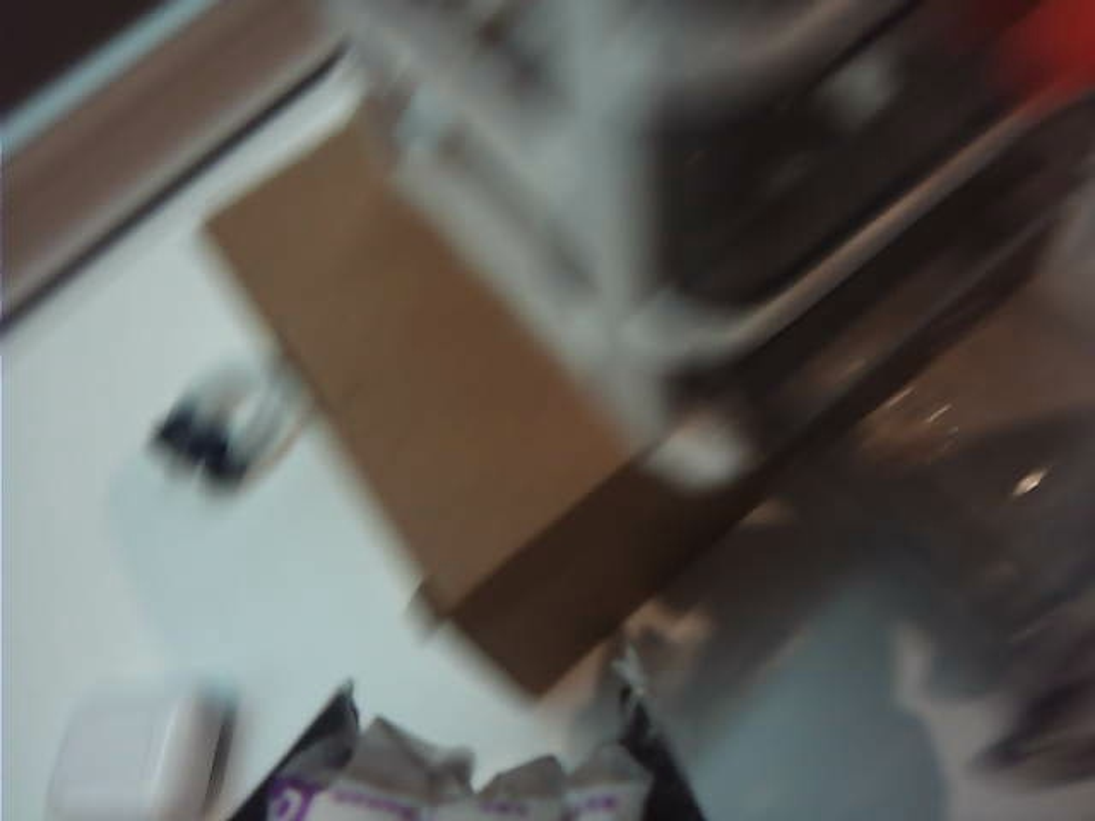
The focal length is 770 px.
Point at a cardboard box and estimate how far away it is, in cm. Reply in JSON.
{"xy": [541, 534], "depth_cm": 18.5}
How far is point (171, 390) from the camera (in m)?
0.350
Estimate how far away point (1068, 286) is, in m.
0.286
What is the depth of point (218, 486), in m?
0.319
